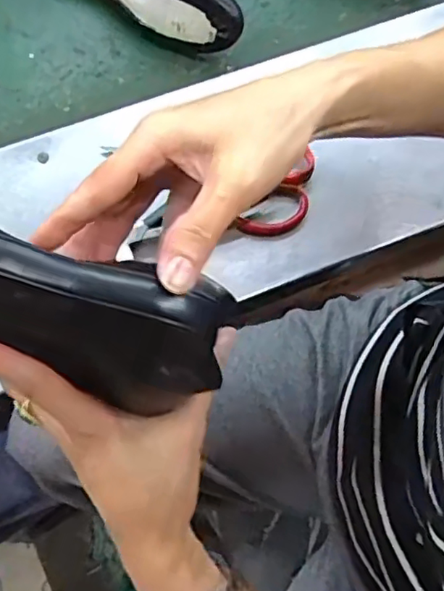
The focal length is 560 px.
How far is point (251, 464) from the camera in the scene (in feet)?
1.69

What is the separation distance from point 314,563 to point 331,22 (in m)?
0.58

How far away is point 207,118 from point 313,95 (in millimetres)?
51

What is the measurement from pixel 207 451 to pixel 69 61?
44.1 cm

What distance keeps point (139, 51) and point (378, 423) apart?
0.46 m

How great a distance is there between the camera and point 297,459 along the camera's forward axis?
52.4 centimetres

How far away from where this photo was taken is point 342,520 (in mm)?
473

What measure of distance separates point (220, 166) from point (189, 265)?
4.6 centimetres

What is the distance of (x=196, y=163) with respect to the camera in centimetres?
25.8

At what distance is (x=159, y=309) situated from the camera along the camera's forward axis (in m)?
0.25

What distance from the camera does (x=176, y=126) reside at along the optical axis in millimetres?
249

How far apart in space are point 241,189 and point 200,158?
0.088 ft

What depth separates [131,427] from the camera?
28.7cm

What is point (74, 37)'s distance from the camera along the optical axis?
606 millimetres

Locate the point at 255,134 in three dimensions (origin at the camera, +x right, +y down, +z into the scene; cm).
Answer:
(1.4, -7.3, 24.9)

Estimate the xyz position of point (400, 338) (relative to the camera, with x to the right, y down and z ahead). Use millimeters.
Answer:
(132, 29, 445)

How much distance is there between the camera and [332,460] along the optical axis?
1.591 ft

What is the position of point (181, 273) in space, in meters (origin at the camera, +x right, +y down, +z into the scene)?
(-0.019, -0.011, 0.240)
